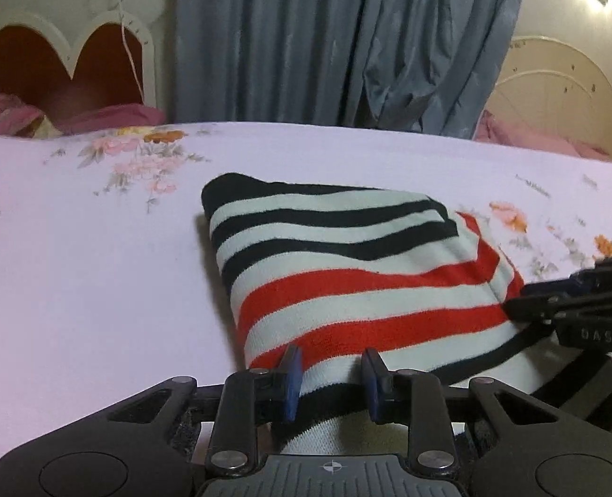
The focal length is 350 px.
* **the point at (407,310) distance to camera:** 16 centimeters
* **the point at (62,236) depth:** 24 centimeters
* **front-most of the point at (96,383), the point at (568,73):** The point at (96,383)
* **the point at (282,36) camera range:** 119 centimeters
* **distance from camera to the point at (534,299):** 16 centimeters
